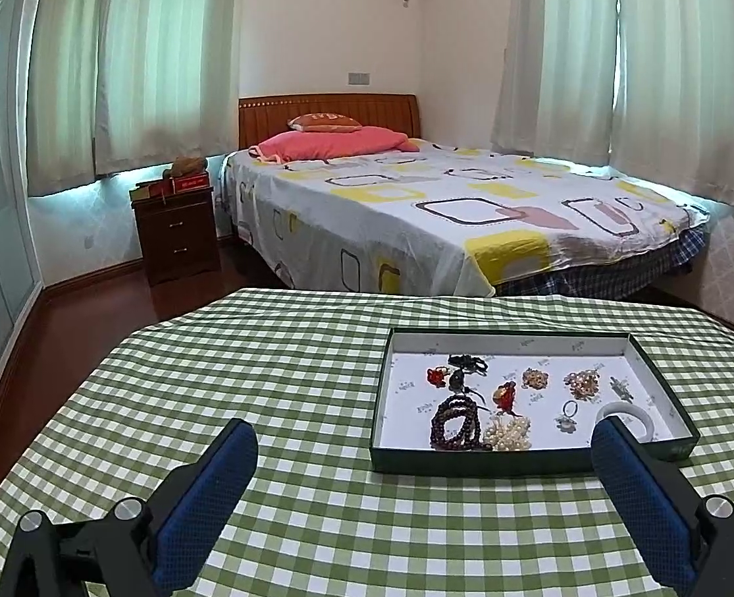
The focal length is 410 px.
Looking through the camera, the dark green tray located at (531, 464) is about 0.31m away.
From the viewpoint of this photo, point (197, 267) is 2.14m away.
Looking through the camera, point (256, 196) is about 1.69m away.
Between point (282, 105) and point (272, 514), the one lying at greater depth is point (282, 105).
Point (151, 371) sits 0.50m from the camera.
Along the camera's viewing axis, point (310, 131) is 2.18m out.
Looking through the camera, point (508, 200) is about 1.05m away.
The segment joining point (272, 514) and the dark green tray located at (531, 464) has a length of 0.23m.
